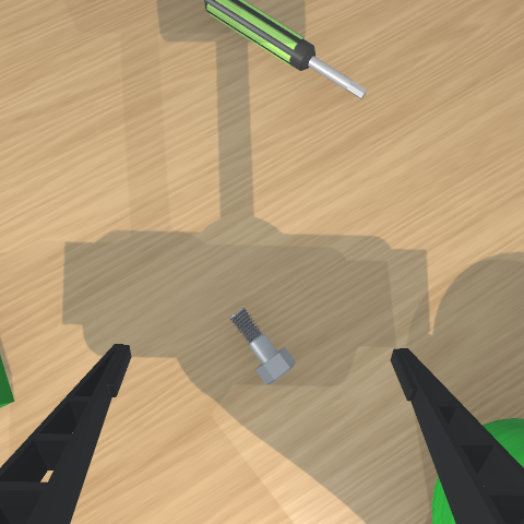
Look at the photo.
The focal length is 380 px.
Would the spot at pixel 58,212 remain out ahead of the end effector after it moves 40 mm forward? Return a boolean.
True
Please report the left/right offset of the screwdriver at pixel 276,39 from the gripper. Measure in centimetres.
It's 1 cm to the right.
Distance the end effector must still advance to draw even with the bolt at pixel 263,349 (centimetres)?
3 cm along the approach axis.
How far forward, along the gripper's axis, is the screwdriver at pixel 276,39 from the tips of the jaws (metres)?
Close to 0.15 m.
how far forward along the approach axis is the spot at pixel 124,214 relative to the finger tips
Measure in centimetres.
Estimated 9 cm.
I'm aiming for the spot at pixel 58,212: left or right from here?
Looks like left.
